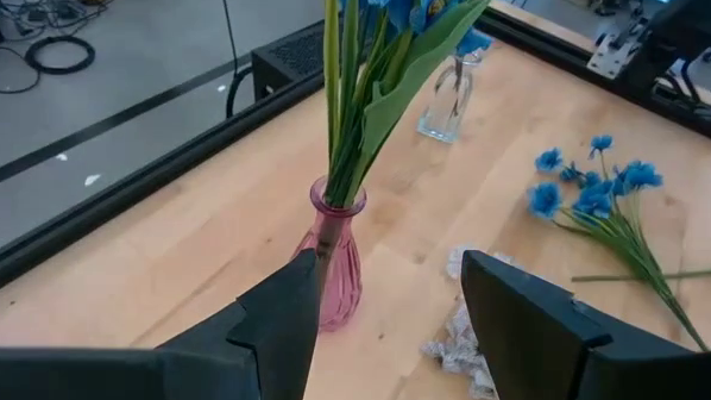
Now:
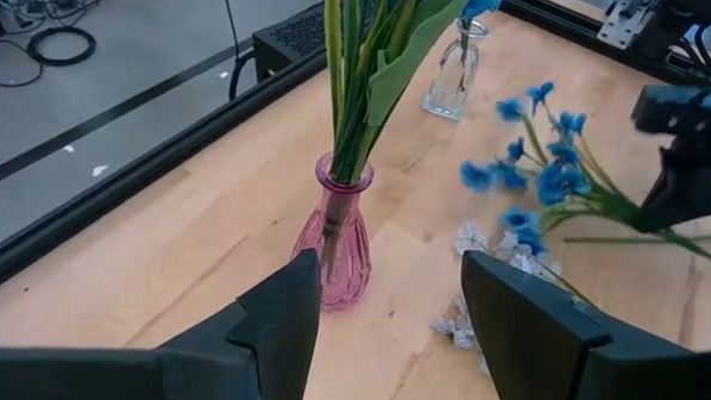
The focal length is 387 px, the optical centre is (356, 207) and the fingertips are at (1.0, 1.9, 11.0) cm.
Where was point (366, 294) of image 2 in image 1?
[357, 316]
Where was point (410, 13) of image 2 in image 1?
[405, 49]
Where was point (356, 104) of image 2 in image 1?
[352, 132]
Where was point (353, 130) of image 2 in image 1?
[348, 155]
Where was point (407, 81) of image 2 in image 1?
[401, 112]
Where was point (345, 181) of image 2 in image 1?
[338, 205]
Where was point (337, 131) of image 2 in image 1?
[332, 156]
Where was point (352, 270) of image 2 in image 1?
[343, 292]
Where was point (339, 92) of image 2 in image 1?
[335, 119]
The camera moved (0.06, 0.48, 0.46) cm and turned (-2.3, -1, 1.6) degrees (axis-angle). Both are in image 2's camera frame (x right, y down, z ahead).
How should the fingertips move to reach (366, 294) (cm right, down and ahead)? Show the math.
In image 1: (357, 316)
Lens distortion: small
Without the rotation = (357, 316) rotated by (2.3, 1, -1.6) degrees = (367, 299)
Disparity in y = 299 - 294 = 5 px, too small to triangulate
Estimated depth: about 34.1 cm
Right of the camera = (x - centre x) * depth / focal length = (366 - 356) * 34.1 / 387 = 0.9 cm
Down from the camera = (y - centre y) * depth / focal length = (294 - 207) * 34.1 / 387 = 7.7 cm
Offset = (right, down, depth) - fingertips = (0.9, 7.7, 34.1) - (1.0, 1.9, 11.0) = (-0.1, 5.8, 23.1) cm
Would closing now pinch that exact spot? no
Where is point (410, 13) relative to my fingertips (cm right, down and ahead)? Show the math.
In image 1: (405, 49)
Lens distortion: small
Without the rotation = (405, 49) rotated by (2.3, 1, -1.6) degrees = (408, 29)
Disparity in y = 29 - 13 = 16 px
Pixels from centre = 29 - 207 = -178 px
Depth = (focal length * move down - pixels from centre * move ahead) / disparity = (387 * 0.48 - (-178) * 0.46) / 16 = (185.76 - (-81.88)) / 16 = 267.64 / 16 = 16.7 cm
Right of the camera = (x - centre x) * depth / focal length = (410 - 356) * 16.7 / 387 = 2.3 cm
Down from the camera = (y - centre y) * depth / focal length = (13 - 207) * 16.7 / 387 = -8.4 cm
Offset = (right, down, depth) - fingertips = (2.3, -8.4, 16.7) - (1.0, 1.9, 11.0) = (1.3, -10.3, 5.7) cm
Would closing now pinch that exact spot? no
